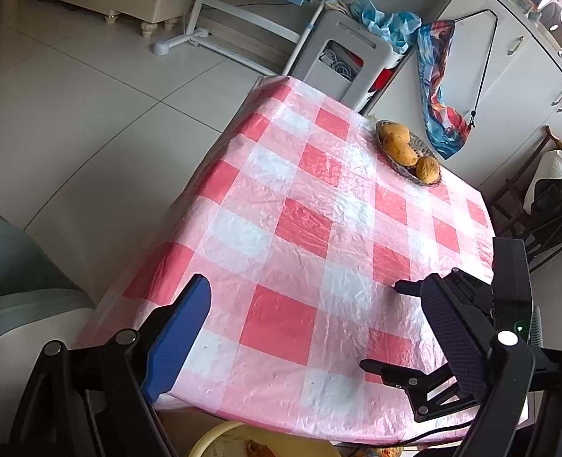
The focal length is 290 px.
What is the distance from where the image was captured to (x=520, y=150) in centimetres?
114.0

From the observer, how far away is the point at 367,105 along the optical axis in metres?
1.294

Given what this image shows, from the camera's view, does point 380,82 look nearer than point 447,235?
No

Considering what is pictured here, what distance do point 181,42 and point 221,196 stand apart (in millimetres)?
1406

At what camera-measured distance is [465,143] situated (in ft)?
4.082

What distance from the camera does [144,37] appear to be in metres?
1.134

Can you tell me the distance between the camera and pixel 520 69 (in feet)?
2.803

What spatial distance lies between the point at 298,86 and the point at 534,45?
1281mm

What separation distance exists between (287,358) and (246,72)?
1392 millimetres

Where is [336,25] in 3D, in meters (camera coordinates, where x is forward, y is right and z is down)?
(1.018, 0.218, -0.869)

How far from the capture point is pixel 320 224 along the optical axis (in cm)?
31.1

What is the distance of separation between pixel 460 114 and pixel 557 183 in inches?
23.73

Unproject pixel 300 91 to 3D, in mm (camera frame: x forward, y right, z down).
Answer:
(451, 29, -229)

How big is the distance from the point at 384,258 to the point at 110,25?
1726 mm

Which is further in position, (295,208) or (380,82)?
(380,82)

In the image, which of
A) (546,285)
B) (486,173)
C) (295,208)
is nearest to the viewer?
(295,208)

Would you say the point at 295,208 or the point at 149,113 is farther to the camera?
the point at 149,113

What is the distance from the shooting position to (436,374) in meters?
0.187

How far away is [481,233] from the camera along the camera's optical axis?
452 millimetres

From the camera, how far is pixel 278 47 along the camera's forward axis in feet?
4.471

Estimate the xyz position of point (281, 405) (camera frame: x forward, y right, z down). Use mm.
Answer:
(187, -3, 131)

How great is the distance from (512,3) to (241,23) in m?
1.417

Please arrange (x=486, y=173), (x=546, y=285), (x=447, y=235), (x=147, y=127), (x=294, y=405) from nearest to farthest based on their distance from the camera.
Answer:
(x=294, y=405) < (x=447, y=235) < (x=147, y=127) < (x=546, y=285) < (x=486, y=173)
